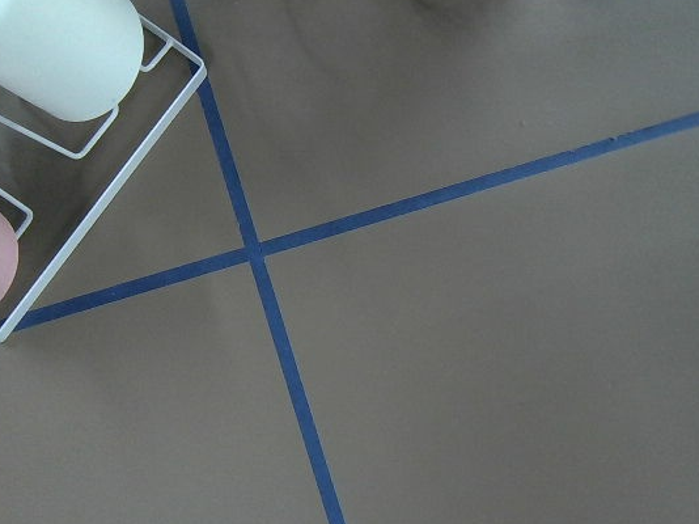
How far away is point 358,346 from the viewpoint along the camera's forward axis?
40.9 centimetres

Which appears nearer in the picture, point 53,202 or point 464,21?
point 53,202

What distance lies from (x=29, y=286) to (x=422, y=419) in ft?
0.89

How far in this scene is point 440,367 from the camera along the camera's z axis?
0.41 m

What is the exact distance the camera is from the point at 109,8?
11.99 inches

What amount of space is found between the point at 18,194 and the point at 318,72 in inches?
8.51

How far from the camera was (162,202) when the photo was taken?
0.41m

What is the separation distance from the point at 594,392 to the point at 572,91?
8.44 inches

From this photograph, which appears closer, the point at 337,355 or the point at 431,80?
the point at 337,355

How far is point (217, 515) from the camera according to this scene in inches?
15.34

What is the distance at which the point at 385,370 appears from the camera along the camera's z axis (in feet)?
1.34

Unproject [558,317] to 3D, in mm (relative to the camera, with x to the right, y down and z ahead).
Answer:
(145, 39, 419)

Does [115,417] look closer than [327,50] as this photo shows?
Yes

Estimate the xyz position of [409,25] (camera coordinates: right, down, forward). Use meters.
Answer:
(0.042, -0.168, 0.437)

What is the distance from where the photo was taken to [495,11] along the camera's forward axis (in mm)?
443

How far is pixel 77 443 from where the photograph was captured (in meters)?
0.39

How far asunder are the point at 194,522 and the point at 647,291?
0.34m

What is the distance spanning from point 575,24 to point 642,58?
0.06 m

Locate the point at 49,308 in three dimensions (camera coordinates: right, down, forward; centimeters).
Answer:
(-19.6, 3.0, 39.8)

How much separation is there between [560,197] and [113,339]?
12.60 inches

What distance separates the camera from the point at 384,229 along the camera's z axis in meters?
0.42
